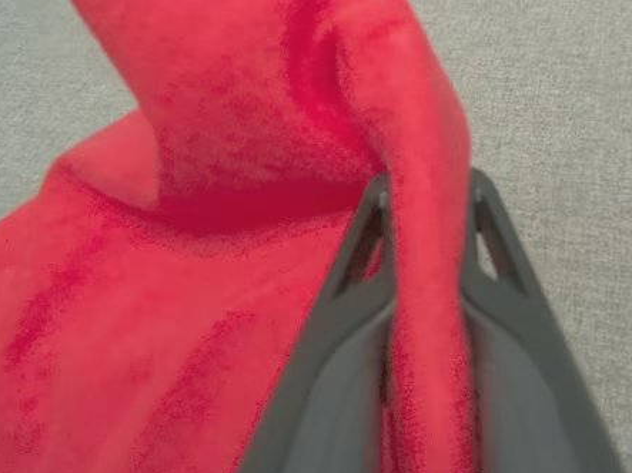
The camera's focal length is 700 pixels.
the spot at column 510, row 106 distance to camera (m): 0.241
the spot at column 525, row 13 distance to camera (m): 0.270
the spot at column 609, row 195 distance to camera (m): 0.210
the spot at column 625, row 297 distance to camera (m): 0.192
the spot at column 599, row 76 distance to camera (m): 0.239
